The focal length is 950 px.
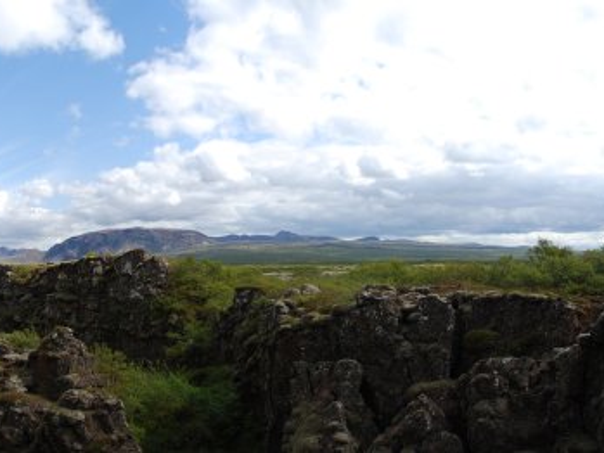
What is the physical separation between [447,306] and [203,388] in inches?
577

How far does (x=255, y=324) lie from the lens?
45039 mm

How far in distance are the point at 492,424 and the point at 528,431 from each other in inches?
40.7

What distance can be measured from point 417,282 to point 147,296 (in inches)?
645

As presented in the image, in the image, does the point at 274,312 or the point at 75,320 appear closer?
the point at 274,312

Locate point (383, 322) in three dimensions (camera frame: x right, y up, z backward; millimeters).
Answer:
(3001, -3542, -34762)

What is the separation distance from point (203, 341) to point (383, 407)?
18.4 meters

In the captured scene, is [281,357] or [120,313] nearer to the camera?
[281,357]

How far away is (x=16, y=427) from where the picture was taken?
3686 centimetres

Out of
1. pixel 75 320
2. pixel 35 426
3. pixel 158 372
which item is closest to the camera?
pixel 35 426

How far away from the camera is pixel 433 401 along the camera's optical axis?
94.1ft

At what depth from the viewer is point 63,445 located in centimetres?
3494

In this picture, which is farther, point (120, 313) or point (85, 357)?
point (120, 313)

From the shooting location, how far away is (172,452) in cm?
3958

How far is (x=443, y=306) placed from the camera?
3416 centimetres

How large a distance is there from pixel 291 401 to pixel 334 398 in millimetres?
2839

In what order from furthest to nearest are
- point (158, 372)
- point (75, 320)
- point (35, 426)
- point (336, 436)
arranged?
point (75, 320) → point (158, 372) → point (35, 426) → point (336, 436)

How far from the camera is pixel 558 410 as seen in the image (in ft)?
87.2

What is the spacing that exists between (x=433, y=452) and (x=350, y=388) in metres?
5.88

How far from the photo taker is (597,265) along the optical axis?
44609 millimetres

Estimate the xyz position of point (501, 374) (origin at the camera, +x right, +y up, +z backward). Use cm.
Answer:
(604, -449, -2848)

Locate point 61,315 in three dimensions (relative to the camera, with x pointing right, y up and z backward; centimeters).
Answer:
(-1465, -544, -5816)

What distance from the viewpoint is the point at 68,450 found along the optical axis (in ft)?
114
